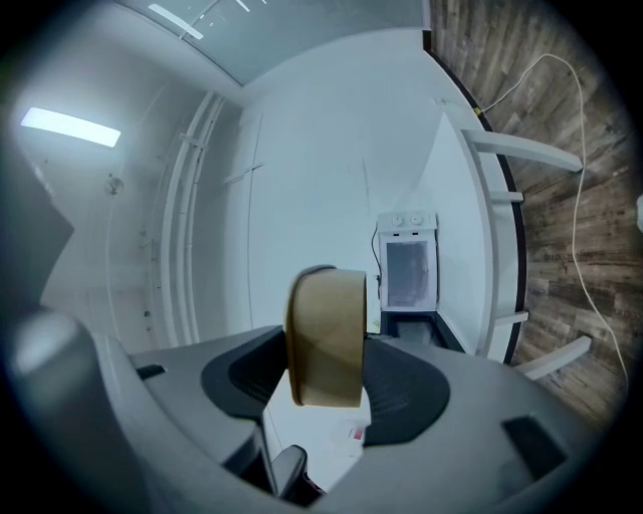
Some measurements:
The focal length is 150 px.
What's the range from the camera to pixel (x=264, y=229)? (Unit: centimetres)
138.9 centimetres
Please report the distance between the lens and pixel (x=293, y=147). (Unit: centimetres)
128.5 centimetres
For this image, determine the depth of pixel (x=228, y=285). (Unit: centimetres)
162.3 centimetres
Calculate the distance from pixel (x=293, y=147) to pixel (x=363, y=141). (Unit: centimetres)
67.7 centimetres
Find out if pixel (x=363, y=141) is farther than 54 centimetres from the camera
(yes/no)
Yes
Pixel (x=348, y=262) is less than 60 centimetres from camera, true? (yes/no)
No
